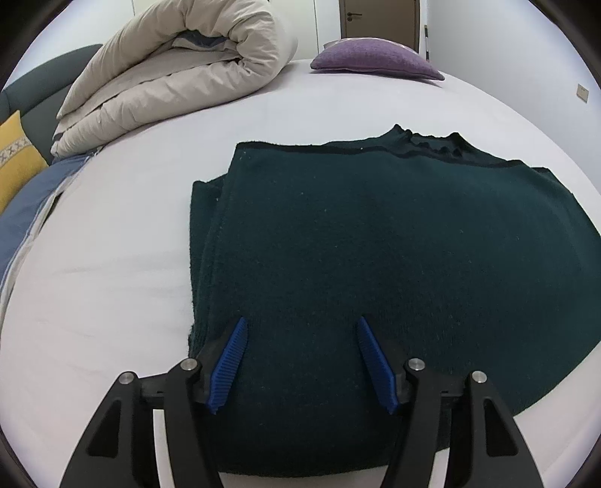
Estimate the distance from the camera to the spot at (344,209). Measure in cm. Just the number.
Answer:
14.6
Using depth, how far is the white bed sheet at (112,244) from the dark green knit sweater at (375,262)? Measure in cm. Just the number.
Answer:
25.1
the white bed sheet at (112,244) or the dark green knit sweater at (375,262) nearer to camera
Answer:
dark green knit sweater
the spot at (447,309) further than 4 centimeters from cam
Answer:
yes
